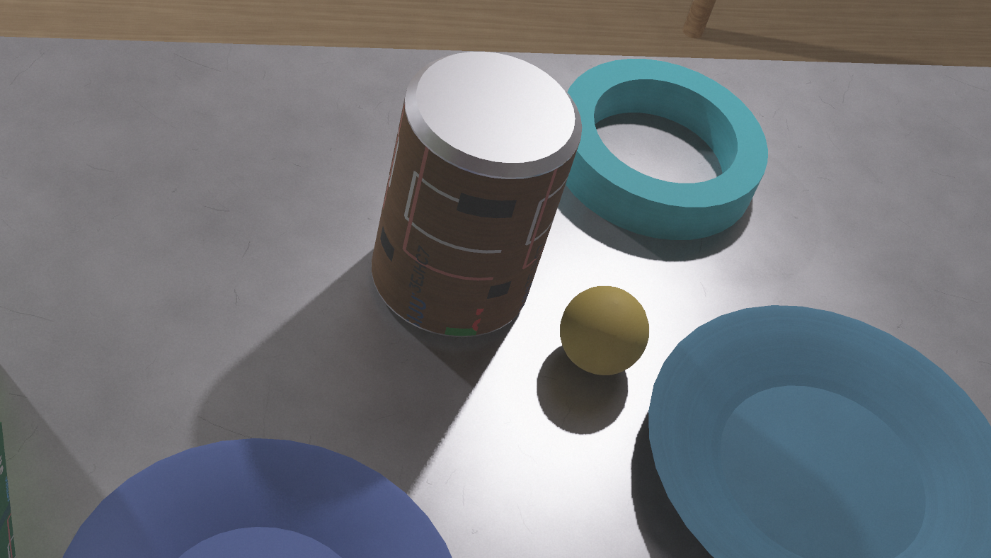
> Quick one: depth of the can at (472,191) (cm)? Digits only.
56.1
> In terms of distance to the camera, which is greater: the spot at pixel (277,490) or the spot at pixel (287,104)?
spot at pixel (287,104)
> What is the true 3D distance from the can at (472,191) to the plate at (818,442) (cm)? Digits only.
20.1
> Camera-to-ball at (604,330) range (cm)? Digits only.
60.9
> Let me know the depth of the plate at (818,442). In cm, please. Digits only.
63.2
> For this image, determine the depth of the spot at pixel (231,32). In cm, please. Digits only.
171.8
> Which is closest to the camera between the spot at pixel (33,129) and the spot at pixel (476,104)?
spot at pixel (476,104)
> Need depth of the spot at pixel (434,535) from the camera. In cm, please. Digits only.
54.8
